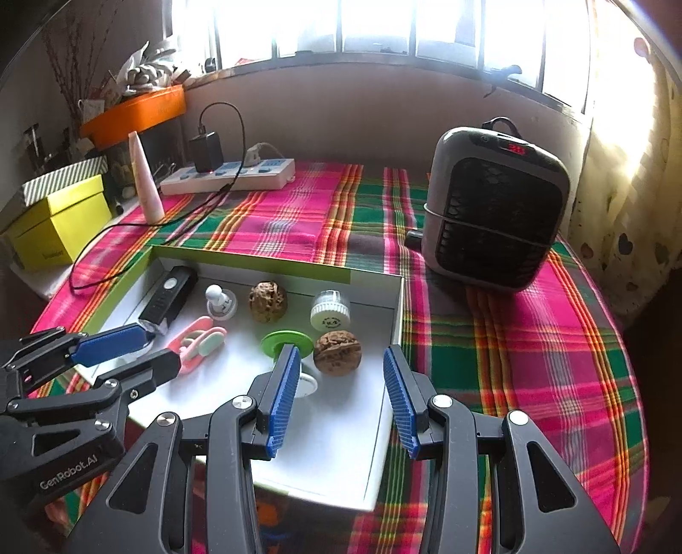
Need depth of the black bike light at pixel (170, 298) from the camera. about 18.2 centimetres
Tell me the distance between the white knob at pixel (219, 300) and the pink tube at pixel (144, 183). about 25.9 centimetres
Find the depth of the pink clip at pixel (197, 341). about 16.0 centimetres
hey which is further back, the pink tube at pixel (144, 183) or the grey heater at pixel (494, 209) the pink tube
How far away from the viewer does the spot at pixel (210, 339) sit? about 16.5 centimetres
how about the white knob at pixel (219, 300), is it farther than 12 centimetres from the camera yes
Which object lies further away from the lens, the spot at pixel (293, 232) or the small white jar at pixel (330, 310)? the spot at pixel (293, 232)
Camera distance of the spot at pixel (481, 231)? about 17.6 centimetres
